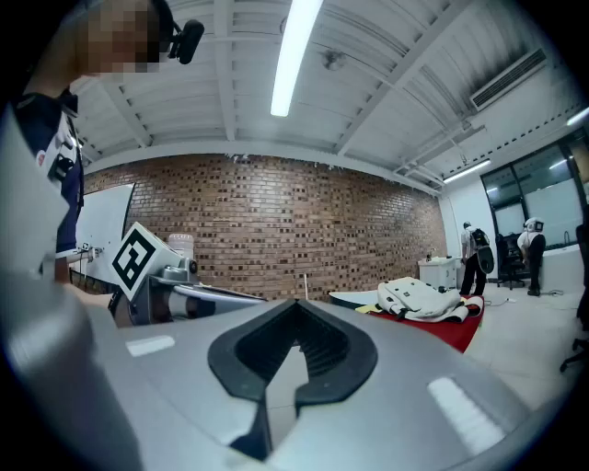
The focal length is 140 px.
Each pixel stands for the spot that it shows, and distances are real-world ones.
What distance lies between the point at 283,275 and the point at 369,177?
2.136 metres

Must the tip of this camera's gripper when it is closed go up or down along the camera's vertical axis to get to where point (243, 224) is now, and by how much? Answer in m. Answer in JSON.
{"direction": "up", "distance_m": 0.140}

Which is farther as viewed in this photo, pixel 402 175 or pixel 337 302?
pixel 402 175

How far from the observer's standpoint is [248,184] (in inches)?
63.61

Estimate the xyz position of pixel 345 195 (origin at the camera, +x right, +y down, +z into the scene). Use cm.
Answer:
(69.6, -53.5, 196.4)

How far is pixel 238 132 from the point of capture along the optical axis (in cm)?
172.7

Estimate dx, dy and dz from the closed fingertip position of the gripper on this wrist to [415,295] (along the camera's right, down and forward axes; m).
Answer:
(0.666, 0.309, 0.499)

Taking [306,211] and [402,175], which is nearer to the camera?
[306,211]

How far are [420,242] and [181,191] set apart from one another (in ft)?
13.403

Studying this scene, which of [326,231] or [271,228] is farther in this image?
[326,231]

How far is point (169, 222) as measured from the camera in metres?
1.283

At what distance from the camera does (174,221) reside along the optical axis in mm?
1301

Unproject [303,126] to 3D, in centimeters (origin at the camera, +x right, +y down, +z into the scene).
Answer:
(6.9, -152.4, 173.5)

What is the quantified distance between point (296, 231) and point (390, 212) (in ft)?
5.736

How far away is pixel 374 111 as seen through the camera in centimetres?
123.2

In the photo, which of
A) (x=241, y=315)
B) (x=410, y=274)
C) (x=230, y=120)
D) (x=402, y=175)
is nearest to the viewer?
(x=241, y=315)

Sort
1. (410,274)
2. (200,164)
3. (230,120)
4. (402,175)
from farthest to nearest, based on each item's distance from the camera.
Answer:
(402,175) > (410,274) > (200,164) > (230,120)

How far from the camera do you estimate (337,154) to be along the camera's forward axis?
2.083 metres

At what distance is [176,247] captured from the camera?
104.7cm

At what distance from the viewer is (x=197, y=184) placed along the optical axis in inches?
56.89

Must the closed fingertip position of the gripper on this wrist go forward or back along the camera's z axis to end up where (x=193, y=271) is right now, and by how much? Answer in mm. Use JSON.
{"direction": "forward", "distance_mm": 53}

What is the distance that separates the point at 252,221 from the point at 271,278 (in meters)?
0.684

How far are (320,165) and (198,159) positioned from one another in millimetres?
1730

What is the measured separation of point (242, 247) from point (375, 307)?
4.433 ft

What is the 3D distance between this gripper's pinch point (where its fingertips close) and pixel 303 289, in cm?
158.3

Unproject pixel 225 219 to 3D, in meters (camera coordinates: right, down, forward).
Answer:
(-0.833, -0.139, 1.469)

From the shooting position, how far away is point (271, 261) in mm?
1526
